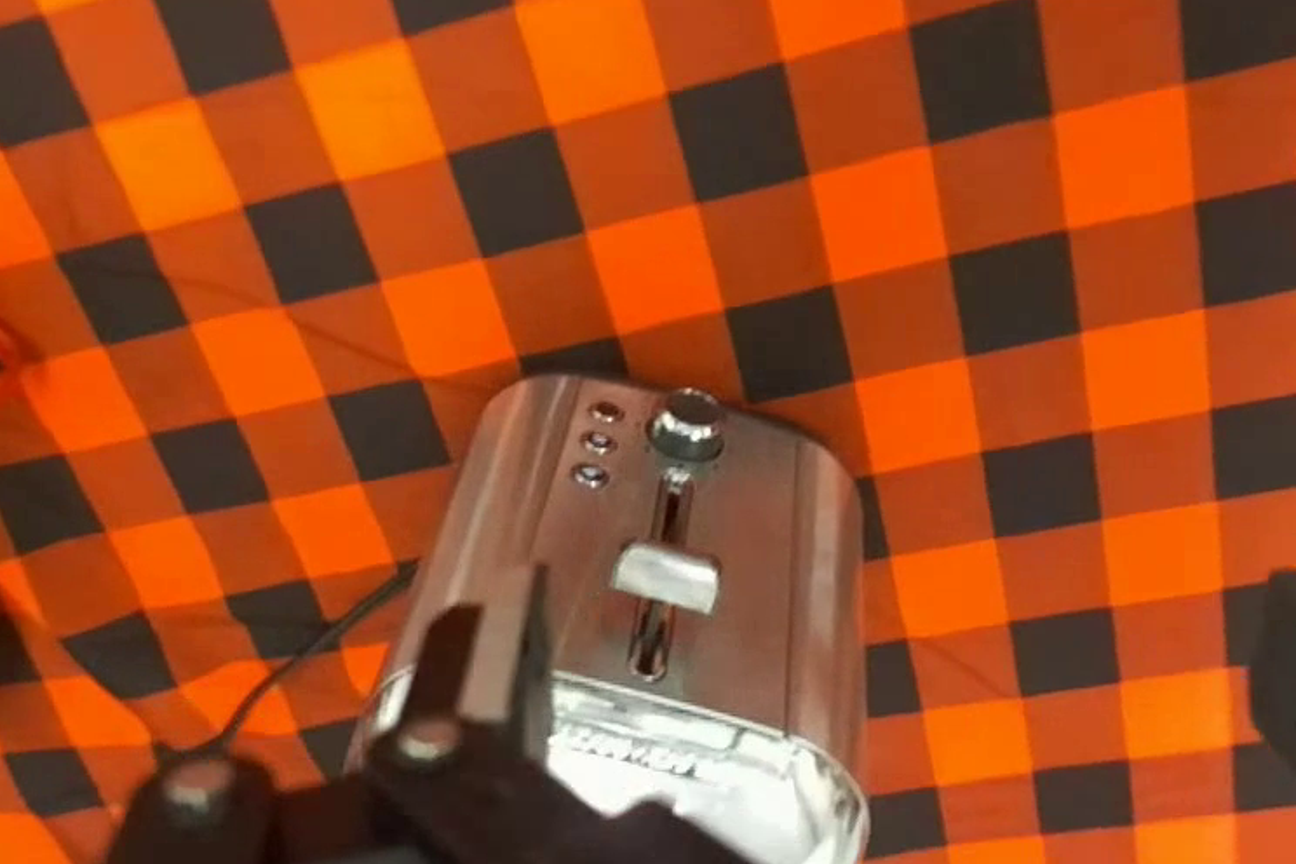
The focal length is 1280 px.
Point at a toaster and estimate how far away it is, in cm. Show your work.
Location: (681, 513)
Endpoints: (434, 544), (862, 682)
Apparent size = √((862 − 434)² + (682 − 544)²) = 450 px
True size ≈ 13.5 cm
Distance = focal length × true size ÷ apparent size = 1280 × 13.5 ÷ 450 = 38.4 cm
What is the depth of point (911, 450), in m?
0.474
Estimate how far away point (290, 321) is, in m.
0.481
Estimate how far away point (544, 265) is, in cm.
45.6
